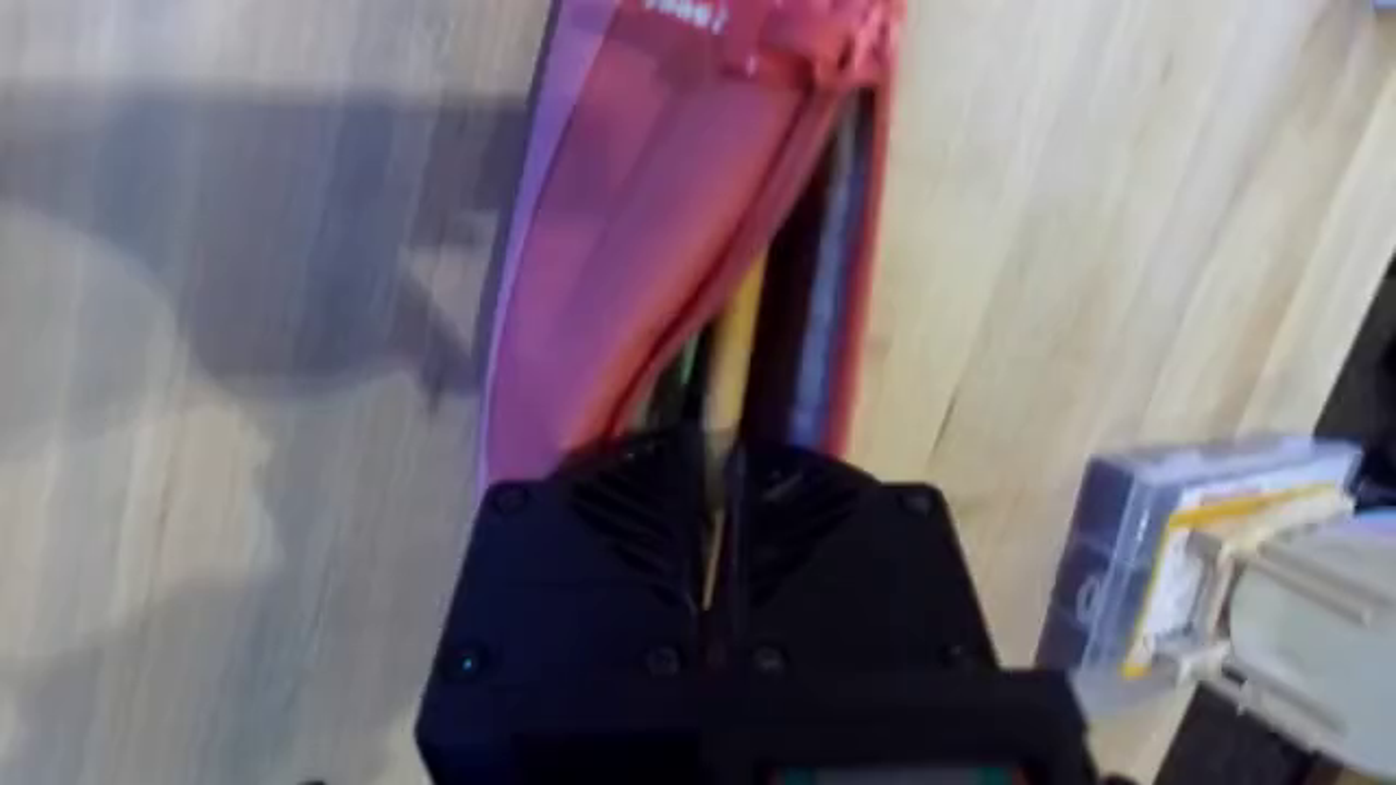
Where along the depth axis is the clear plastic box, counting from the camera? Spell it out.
Fifteen inches.
